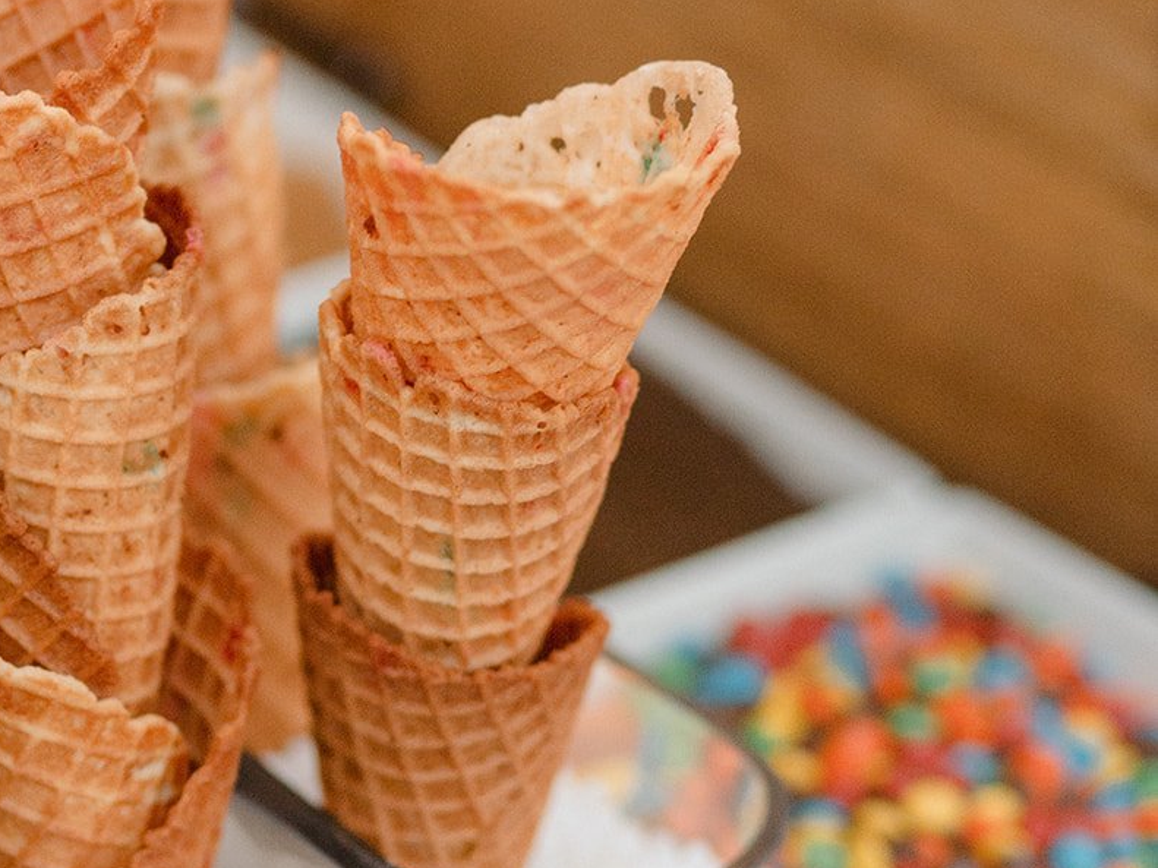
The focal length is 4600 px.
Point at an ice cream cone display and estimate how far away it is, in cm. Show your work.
Pixel: (486, 448)
Edges: (396, 862), (571, 90)
Size in the image = √((571 − 396)² + (862 − 90)²) = 792 px
True size ≈ 14.1 cm
Depth = focal length × true size ÷ size in the image = 4600 × 14.1 ÷ 792 = 81.9 cm
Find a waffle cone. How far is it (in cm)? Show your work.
Pixel: (104, 453)
Edges: (119, 693), (151, 195)
Size in the image = √((151 − 119)² + (693 − 195)²) = 499 px
True size ≈ 8.9 cm
Depth = focal length × true size ÷ size in the image = 4600 × 8.9 ÷ 499 = 82.0 cm
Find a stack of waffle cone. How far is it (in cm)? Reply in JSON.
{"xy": [40, 409], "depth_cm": 81.4}
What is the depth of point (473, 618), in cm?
85.4
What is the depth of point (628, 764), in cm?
93.1
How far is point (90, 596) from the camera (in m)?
0.834
